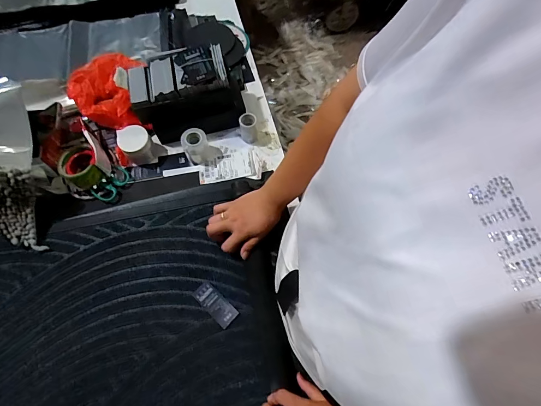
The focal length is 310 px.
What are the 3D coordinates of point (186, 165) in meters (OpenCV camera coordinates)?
(-0.194, -0.086, 0.717)

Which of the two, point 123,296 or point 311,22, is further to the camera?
point 311,22

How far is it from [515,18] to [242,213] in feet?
1.551

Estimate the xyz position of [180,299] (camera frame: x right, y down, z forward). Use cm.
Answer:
(-17.2, 18.4, 58.9)

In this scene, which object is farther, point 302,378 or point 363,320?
point 302,378

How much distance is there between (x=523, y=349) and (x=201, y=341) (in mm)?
514

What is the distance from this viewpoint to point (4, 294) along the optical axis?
0.593 meters

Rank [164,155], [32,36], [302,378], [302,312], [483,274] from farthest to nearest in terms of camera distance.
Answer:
[32,36] → [164,155] → [302,378] → [302,312] → [483,274]

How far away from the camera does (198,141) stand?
0.683 m

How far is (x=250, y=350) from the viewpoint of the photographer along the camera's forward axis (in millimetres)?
565

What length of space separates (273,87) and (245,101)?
1.003 meters

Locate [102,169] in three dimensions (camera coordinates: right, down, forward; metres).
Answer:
(-0.364, -0.073, 0.665)

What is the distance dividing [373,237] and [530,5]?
144 mm

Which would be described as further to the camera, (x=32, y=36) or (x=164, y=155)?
(x=32, y=36)

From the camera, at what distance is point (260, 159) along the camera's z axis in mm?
718

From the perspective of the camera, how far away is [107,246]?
624 mm

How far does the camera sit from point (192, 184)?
27.30 inches

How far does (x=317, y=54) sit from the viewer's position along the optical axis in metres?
1.782

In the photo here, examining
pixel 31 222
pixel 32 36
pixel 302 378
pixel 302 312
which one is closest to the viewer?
pixel 302 312

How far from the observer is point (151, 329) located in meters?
0.570

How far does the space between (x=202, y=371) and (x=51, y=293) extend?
0.332 m

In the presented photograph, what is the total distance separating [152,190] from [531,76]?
25.77 inches

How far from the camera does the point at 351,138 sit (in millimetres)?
247
